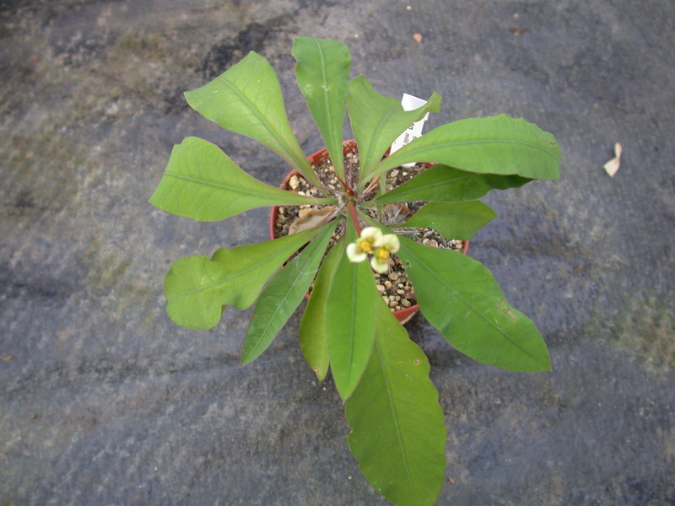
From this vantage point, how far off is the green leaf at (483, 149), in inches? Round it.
roughly 12 inches

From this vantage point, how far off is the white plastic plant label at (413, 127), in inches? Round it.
roughly 14 inches

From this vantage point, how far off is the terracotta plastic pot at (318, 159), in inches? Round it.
roughly 15 inches

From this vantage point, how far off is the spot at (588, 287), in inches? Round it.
roughly 17 inches

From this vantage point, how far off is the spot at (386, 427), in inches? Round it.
roughly 12 inches

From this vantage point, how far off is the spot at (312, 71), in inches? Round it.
roughly 13 inches

